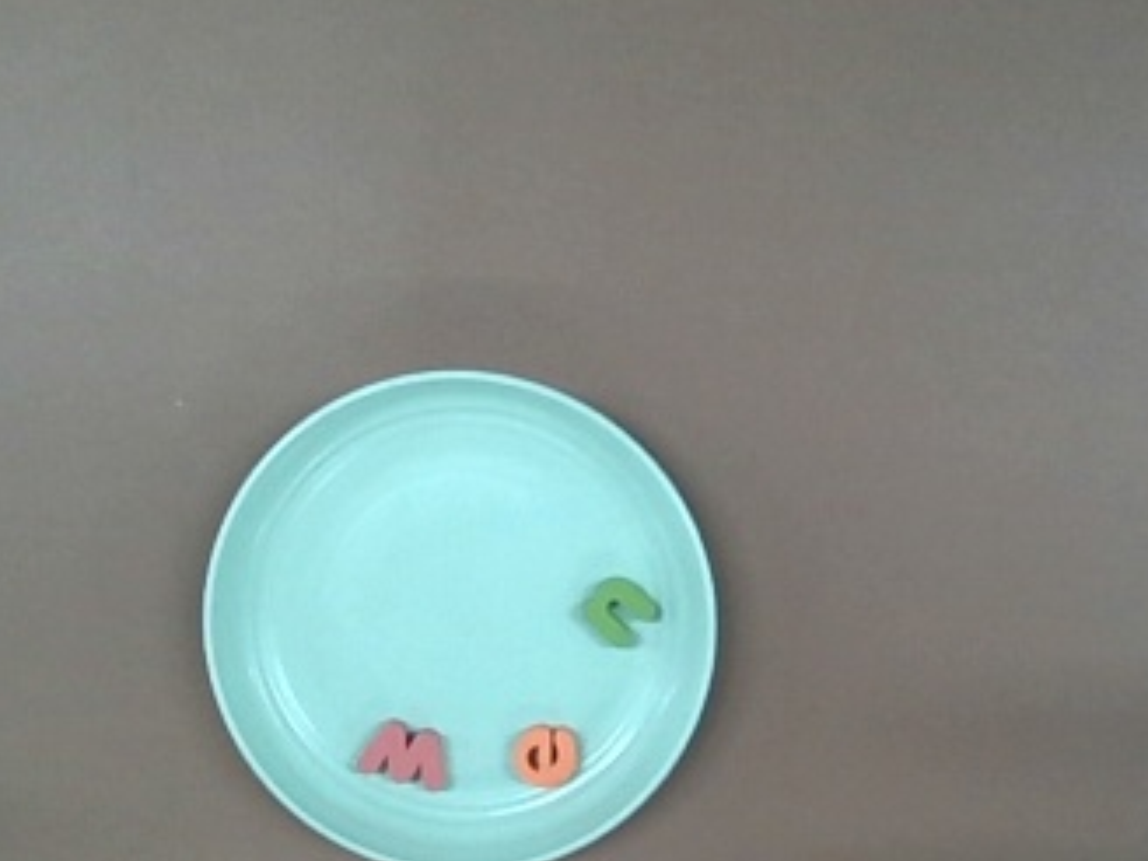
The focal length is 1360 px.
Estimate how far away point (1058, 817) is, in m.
0.554
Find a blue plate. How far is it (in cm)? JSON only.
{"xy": [414, 554], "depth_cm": 53.8}
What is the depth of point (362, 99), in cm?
52.1
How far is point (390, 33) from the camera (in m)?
0.517
